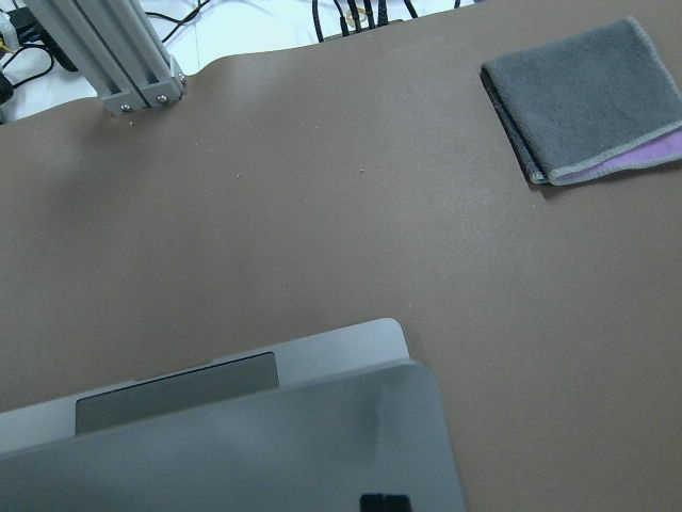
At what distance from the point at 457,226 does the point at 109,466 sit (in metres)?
0.27

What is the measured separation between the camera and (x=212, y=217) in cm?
38.0

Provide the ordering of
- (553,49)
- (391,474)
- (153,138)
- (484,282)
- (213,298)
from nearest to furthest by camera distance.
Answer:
(391,474)
(484,282)
(213,298)
(553,49)
(153,138)

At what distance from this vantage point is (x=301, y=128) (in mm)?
403

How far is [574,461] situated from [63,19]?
1.444 feet

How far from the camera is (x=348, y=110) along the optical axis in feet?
1.33

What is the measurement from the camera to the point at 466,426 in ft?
0.97

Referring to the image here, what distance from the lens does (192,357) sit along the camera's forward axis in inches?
13.22

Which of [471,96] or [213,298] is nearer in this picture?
[213,298]

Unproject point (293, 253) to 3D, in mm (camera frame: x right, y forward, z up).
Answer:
(-35, 358, 1)

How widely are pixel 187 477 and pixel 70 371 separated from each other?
129 mm

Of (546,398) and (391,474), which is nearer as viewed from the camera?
(391,474)

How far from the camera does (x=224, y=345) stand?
337 mm

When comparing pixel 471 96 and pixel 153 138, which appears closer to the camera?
pixel 471 96

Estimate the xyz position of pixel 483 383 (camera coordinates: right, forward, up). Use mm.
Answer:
(87, 304, -79)

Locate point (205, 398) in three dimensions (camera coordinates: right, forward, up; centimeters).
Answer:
(-8.7, 31.4, -9.2)

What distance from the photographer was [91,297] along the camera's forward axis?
36.6 cm

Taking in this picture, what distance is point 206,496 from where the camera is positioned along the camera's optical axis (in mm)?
274

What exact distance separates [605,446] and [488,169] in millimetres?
197

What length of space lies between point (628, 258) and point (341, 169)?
209 millimetres

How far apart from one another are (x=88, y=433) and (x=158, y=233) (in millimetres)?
148

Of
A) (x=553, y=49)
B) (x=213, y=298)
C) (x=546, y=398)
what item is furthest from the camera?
(x=553, y=49)

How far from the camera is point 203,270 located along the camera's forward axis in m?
0.36
